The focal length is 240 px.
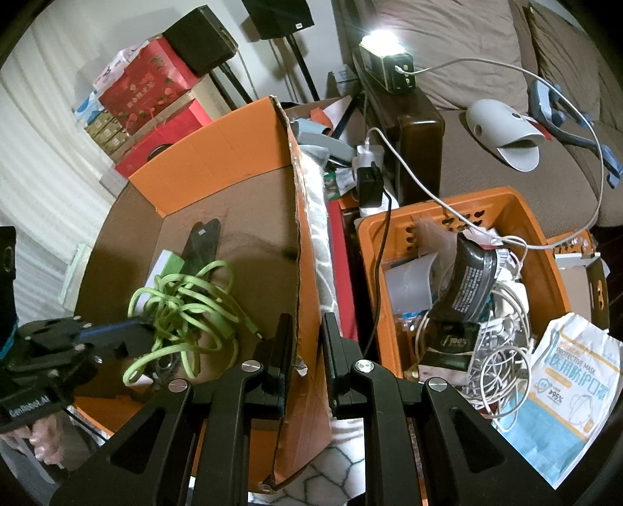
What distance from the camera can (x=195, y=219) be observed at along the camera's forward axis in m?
0.296

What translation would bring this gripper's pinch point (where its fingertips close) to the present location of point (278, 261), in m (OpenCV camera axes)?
(-0.025, -0.034, 0.087)

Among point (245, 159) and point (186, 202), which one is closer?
point (245, 159)

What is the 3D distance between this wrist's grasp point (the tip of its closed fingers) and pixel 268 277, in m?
0.092

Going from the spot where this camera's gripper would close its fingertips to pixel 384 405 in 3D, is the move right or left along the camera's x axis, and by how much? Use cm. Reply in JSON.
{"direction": "right", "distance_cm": 2.2}

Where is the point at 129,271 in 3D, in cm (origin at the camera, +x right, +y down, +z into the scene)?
(-23.0, 1.6, 25.2)

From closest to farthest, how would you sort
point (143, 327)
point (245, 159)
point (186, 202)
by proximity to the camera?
point (143, 327)
point (245, 159)
point (186, 202)

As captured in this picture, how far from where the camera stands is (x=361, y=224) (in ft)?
0.947

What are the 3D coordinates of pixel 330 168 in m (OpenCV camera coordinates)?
(0.058, -0.210, 0.530)

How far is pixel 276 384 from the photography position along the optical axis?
0.073m

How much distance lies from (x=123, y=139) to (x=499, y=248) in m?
0.985

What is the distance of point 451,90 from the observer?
458 mm

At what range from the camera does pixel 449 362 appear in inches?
6.92

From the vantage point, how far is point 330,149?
522 mm

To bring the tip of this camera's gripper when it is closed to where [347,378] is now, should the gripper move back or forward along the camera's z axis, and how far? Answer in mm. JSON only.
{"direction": "back", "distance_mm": 53}

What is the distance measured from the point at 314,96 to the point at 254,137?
0.754 meters

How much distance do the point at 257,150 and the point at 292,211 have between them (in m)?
0.095

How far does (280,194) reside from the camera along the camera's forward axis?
261mm

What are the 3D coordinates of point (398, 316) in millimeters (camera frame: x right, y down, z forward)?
(117, 72, 279)

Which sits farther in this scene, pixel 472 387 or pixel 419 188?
pixel 419 188

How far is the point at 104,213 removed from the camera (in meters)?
0.532

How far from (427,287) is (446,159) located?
36.2 cm

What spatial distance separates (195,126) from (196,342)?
0.579 metres

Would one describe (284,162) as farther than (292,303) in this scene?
Yes

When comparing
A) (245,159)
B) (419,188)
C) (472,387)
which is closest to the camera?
(472,387)

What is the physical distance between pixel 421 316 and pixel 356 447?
183 millimetres

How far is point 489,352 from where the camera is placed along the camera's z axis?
0.193m
